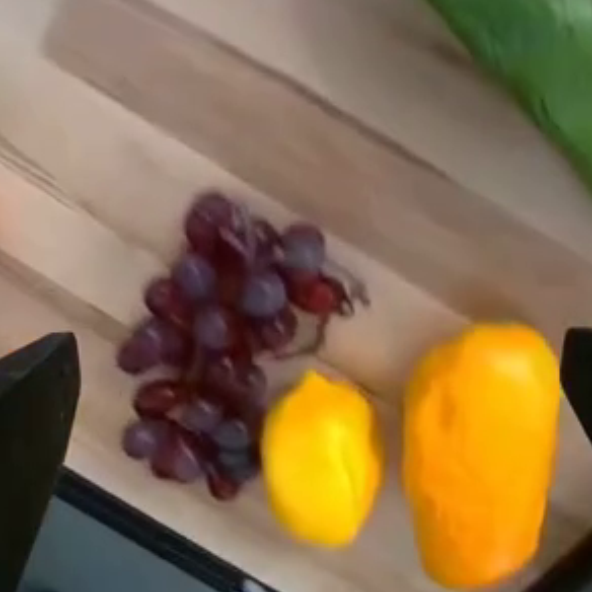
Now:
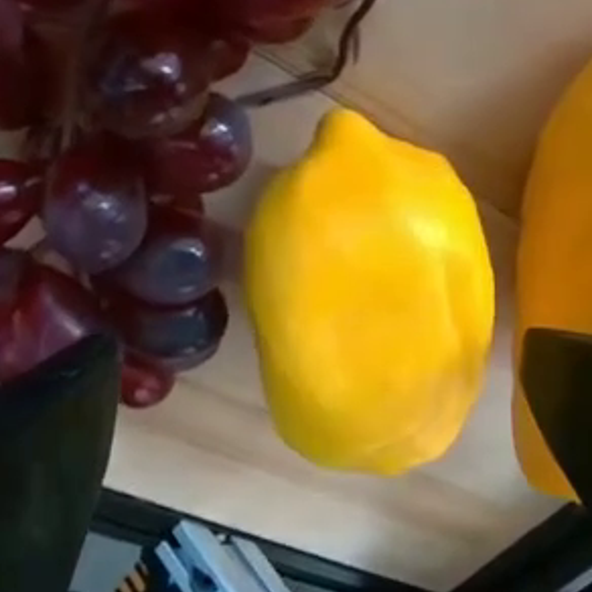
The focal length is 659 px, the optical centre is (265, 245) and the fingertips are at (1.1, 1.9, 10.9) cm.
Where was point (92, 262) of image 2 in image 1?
[200, 428]
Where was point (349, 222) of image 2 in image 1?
[303, 421]
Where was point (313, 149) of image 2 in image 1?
[294, 387]
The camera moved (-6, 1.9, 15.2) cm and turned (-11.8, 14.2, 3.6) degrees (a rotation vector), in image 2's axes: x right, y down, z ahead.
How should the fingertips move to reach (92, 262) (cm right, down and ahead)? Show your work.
Same point in image 1: (200, 428)
Lens distortion: too large to triangulate
Depth by eye ≈ 10.2 cm
Right of the camera = (x − centre x) × depth ÷ focal length = (92 − 265) × 10.2 ÷ 659 = -2.7 cm
Down from the camera = (y − centre y) × depth ÷ focal length = (262 − 245) × 10.2 ÷ 659 = 0.3 cm
From the fingertips = (right, down, depth) − fingertips = (-2.7, 0.3, 10.2) − (1.1, 1.9, 10.9) = (-3.8, -1.6, -0.7) cm
Between the fingers? maybe
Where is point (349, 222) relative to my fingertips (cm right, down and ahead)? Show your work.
Same point in image 1: (303, 421)
Lens distortion: small
With the camera's turn undone = (303, 421) rotated by (11.8, -14.2, -3.6) degrees = (146, 285)
Parallax in x = 146 − 349 = -203 px
Pixels from centre = 146 − 265 = -119 px
Depth = (focal length × move right − pixels from centre × move ahead) ÷ parallax = (659 × (-6) − (-119) × 15.2) ÷ (-203) = (-3954 − (-1808.8)) ÷ (-203) = -2145.2 ÷ (-203) = 10.6 cm
Right of the camera = (x − centre x) × depth ÷ focal length = (349 − 265) × 10.6 ÷ 659 = 1.4 cm
Down from the camera = (y − centre y) × depth ÷ focal length = (222 − 245) × 10.6 ÷ 659 = -0.4 cm
From the fingertips = (right, down, depth) − fingertips = (1.4, -0.4, 10.6) − (1.1, 1.9, 10.9) = (0.3, -2.3, -0.3) cm
Between the fingers? no
